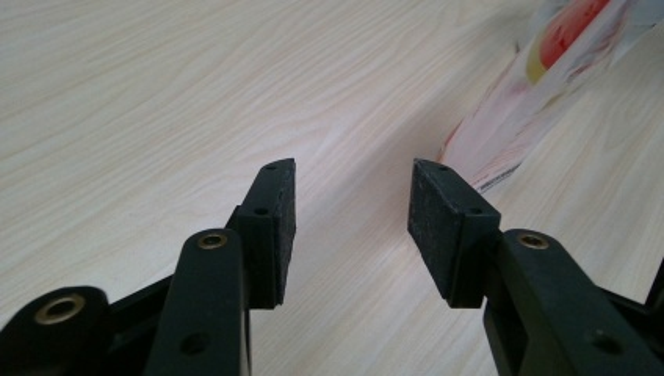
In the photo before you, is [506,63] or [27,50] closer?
[27,50]

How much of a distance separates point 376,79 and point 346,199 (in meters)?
0.12

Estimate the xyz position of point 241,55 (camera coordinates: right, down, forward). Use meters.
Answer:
(-0.077, -0.115, 0.295)

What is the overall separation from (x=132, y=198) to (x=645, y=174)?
386 mm

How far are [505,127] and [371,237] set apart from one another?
11.0cm

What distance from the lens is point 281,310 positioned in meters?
0.19

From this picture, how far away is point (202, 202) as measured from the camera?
0.22 metres

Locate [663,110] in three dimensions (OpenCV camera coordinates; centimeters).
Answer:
(30.7, -7.1, 31.1)

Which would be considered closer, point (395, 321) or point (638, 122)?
point (395, 321)

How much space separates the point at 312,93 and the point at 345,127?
0.04m

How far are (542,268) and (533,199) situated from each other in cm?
21.3

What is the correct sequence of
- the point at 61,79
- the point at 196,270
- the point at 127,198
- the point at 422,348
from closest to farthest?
the point at 196,270, the point at 422,348, the point at 127,198, the point at 61,79

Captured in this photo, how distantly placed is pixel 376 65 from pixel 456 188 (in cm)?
24.0

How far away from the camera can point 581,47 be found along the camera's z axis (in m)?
0.10

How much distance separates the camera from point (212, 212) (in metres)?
0.22

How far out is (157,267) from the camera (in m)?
0.20

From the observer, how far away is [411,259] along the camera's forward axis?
21.6 centimetres

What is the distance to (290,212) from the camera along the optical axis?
4.08 inches

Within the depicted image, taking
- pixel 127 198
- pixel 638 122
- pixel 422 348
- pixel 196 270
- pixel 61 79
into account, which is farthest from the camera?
pixel 638 122

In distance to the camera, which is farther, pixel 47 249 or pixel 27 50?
pixel 27 50

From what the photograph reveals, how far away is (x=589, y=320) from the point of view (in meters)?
0.05

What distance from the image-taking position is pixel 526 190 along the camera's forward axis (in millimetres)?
251

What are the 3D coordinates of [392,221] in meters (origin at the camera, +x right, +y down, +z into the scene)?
(0.042, 0.023, 0.228)
